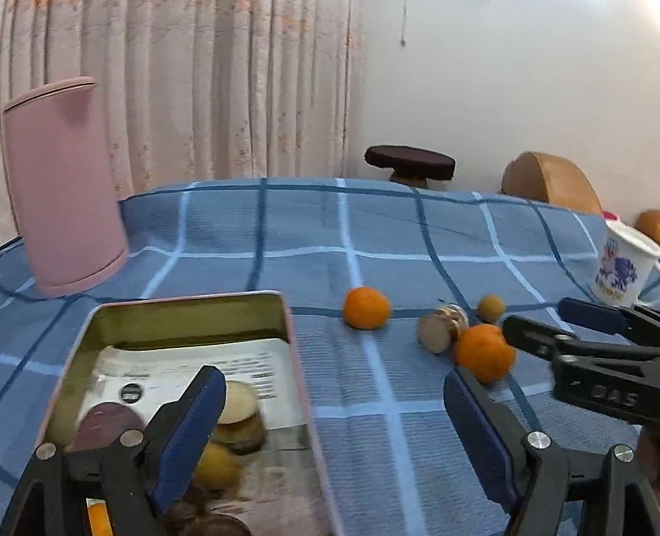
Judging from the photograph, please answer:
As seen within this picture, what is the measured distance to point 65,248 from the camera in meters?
0.271

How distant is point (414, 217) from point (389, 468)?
32.9 cm

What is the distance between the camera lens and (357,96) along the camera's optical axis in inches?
90.25

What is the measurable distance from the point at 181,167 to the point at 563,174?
5.323 ft

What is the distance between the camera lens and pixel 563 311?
0.201 metres

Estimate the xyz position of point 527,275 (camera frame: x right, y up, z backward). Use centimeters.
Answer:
(24.9, -0.7, -36.6)

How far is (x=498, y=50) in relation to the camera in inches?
71.91

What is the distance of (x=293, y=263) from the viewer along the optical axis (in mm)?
362

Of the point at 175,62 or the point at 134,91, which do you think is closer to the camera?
the point at 134,91

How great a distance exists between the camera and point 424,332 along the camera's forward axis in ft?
0.837

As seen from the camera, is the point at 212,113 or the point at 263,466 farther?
the point at 212,113

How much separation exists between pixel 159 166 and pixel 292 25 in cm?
106.1

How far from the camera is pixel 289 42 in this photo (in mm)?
1449

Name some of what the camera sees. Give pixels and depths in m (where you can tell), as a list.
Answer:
- small yellow fruit (491, 308): 0.282 m
- pink kettle (63, 190): 0.250 m
- pink metal tin (287, 333)
- cut brown fruit (443, 328): 0.240 m
- white printed mug (623, 266)

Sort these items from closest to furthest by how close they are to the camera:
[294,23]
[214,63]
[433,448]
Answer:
1. [433,448]
2. [214,63]
3. [294,23]

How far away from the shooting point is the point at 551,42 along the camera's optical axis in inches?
62.52

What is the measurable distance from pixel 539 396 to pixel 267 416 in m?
0.203

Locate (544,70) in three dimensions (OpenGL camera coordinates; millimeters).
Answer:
(1560, 1471, -1733)
